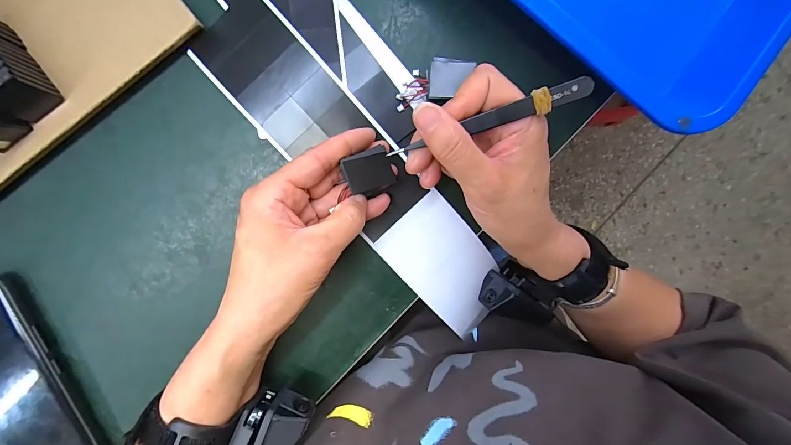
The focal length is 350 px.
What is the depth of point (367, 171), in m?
0.236
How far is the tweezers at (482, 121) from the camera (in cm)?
20.4
